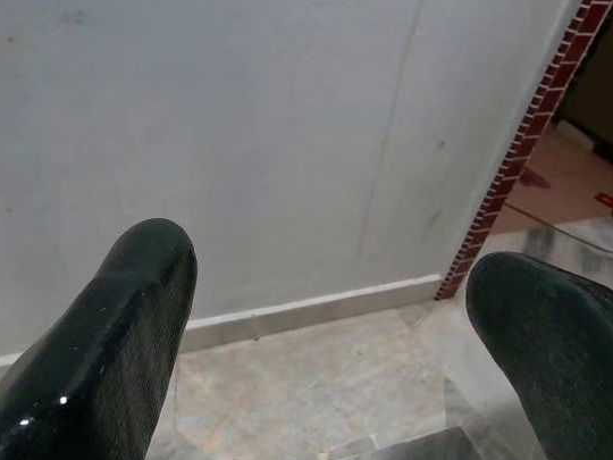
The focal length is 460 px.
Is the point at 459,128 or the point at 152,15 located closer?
the point at 152,15

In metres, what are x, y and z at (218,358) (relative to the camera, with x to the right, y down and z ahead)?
(-0.190, 0.277, 0.991)

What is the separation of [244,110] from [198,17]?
0.147m

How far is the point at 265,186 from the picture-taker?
80.0cm

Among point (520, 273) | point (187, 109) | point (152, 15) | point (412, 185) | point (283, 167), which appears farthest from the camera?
point (412, 185)

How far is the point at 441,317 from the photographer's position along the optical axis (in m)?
1.177

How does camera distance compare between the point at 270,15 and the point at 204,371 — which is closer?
the point at 270,15

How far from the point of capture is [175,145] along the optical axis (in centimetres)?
68.5

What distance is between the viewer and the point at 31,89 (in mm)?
566

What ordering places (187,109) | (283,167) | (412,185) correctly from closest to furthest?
(187,109)
(283,167)
(412,185)

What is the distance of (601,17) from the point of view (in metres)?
0.793

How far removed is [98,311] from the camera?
66 mm

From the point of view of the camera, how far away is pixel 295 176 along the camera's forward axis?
31.93 inches

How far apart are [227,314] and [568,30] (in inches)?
32.73

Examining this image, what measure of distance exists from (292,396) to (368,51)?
0.678 m

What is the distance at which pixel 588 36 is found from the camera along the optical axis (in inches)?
31.94

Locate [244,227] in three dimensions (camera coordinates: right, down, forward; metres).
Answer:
(-0.113, -0.004, 0.841)

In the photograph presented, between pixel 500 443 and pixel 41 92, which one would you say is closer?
pixel 41 92

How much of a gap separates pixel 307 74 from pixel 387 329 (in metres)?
0.668

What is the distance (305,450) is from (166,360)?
35.16 inches

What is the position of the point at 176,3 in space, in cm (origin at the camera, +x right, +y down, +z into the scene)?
(-16.0, -27.7, 56.7)

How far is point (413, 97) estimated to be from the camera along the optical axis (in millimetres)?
799

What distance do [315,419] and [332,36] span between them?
71.2 centimetres
